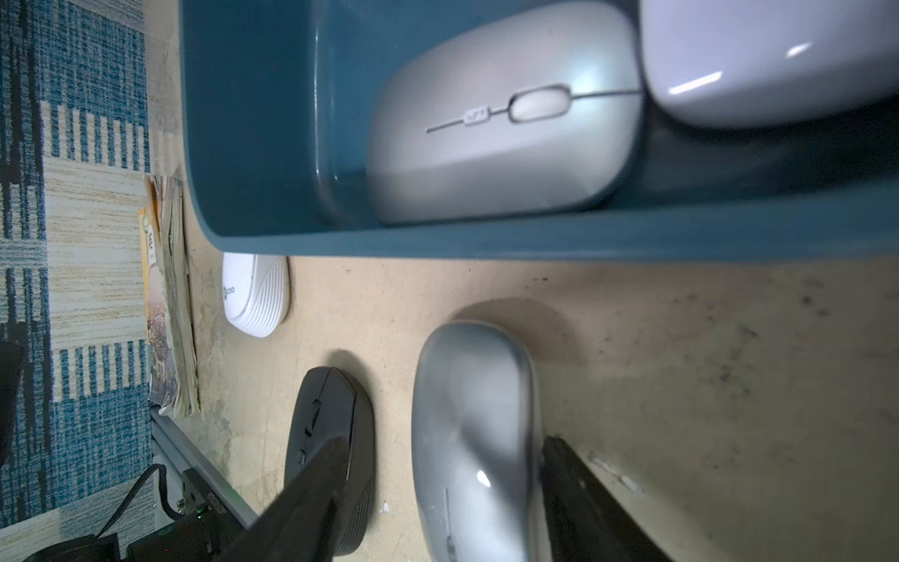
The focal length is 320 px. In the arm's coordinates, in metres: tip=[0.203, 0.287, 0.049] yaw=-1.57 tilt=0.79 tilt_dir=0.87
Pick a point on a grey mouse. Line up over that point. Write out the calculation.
Grey mouse: pixel (475, 406)
Going straight down, the gripper lands at: (455, 452)
Gap right in the image ~ 0.005 m
Gap up in the image ~ 0.013 m
Image right, in the arm's axes = (cos(yaw), sin(yaw)) = (cos(-1.57), sin(-1.57)) = (0.001, -1.000)
Image up, in the arm's axes = (-sin(yaw), cos(yaw)) = (1.000, 0.001)
Move = gap right * image right + gap up * image up = 0.005 * (0.001, -1.000) + 0.013 * (1.000, 0.001) = (0.013, -0.005) m
New position = tip + move = (0.203, 0.287) + (0.013, -0.005) = (0.216, 0.282) m
Distance to move = sqrt(0.013**2 + (-0.005)**2) = 0.014 m
Lined up before the move (within 0.02 m)? 0.014 < 0.02, so yes
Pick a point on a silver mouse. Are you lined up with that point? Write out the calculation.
Silver mouse: pixel (507, 120)
Going straight down, the gripper lands at: (455, 452)
Gap right in the image ~ 0.017 m
Gap up in the image ~ 0.093 m
Image right, in the arm's axes = (cos(yaw), sin(yaw)) = (cos(-1.57), sin(-1.57)) = (0.001, -1.000)
Image up, in the arm's axes = (-sin(yaw), cos(yaw)) = (1.000, 0.001)
Move = gap right * image right + gap up * image up = 0.017 * (0.001, -1.000) + 0.093 * (1.000, 0.001) = (0.093, -0.017) m
New position = tip + move = (0.203, 0.287) + (0.093, -0.017) = (0.296, 0.270) m
Distance to move = sqrt(0.093**2 + (-0.017)**2) = 0.095 m
Lined up (within 0.02 m)? 0.095 >= 0.02, so no
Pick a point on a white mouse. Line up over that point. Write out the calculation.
White mouse: pixel (254, 276)
Going straight down, the gripper lands at: (455, 452)
Gap right in the image ~ -0.167 m
Gap up in the image ~ 0.053 m
Image right, in the arm's axes = (cos(yaw), sin(yaw)) = (cos(-1.57), sin(-1.57)) = (0.001, -1.000)
Image up, in the arm's axes = (-sin(yaw), cos(yaw)) = (1.000, 0.001)
Move = gap right * image right + gap up * image up = -0.167 * (0.001, -1.000) + 0.053 * (1.000, 0.001) = (0.053, 0.167) m
New position = tip + move = (0.203, 0.287) + (0.053, 0.167) = (0.256, 0.454) m
Distance to move = sqrt(0.053**2 + 0.167**2) = 0.175 m
Lined up before the move (within 0.02 m)? 0.175 >= 0.02, so no
